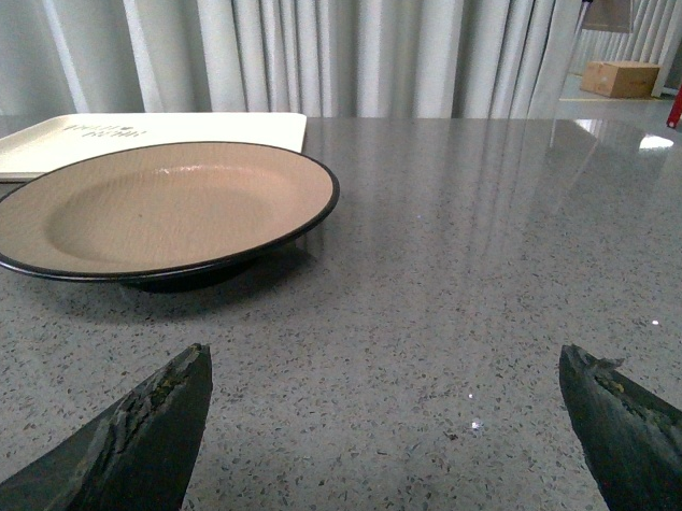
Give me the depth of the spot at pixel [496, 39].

approx. 65.0 cm

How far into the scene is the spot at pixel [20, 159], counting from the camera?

approx. 50.2 cm

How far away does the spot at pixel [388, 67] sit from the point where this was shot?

approx. 68.3 cm

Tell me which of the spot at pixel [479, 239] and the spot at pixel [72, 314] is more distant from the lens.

the spot at pixel [479, 239]

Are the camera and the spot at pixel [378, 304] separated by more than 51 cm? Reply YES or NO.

NO

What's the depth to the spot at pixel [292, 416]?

approx. 18.7 cm

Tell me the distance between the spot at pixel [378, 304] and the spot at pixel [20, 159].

approx. 48.9 cm

